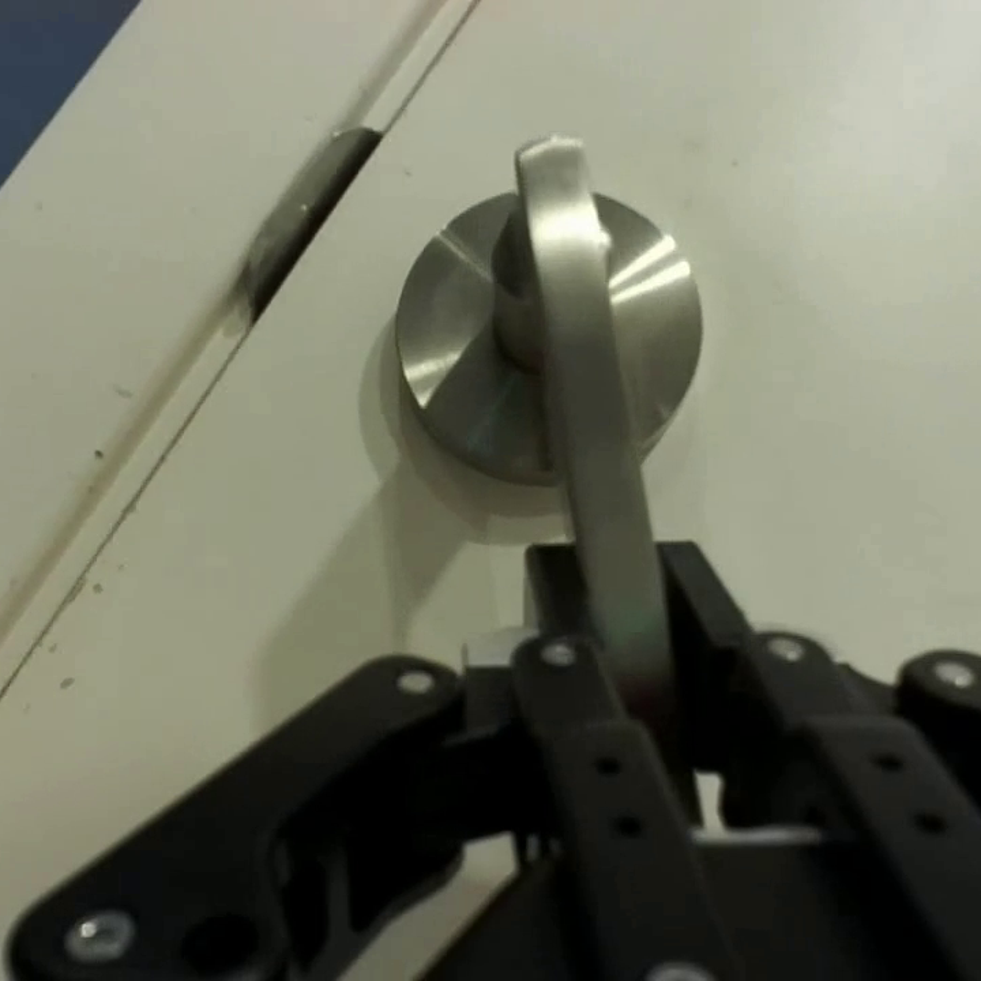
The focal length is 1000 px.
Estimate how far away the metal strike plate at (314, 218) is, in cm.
25.2
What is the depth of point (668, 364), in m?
0.225
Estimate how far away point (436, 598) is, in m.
0.229
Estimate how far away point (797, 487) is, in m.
0.225
